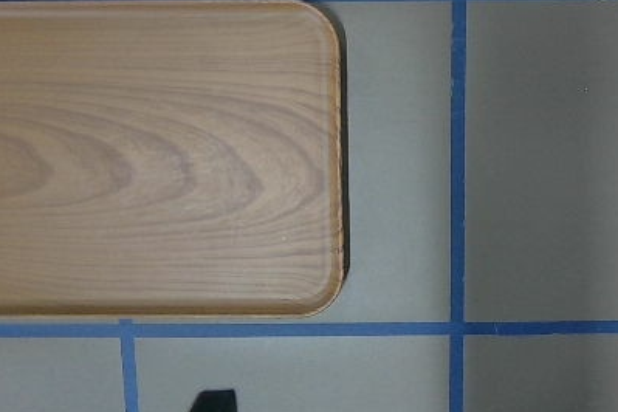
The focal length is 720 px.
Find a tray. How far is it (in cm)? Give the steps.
Pixel: (123, 154)
Edges: (120, 3), (122, 314)
Apparent size = √((122 - 120)² + (314 - 3)²) = 311 px
Actual size ≈ 22.3 cm
Distance = focal length × actual size / apparent size = 720 × 22.3 / 311 = 51.6 cm
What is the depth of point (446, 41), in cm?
49.3
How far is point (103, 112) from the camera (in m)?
0.502
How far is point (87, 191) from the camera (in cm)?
51.1
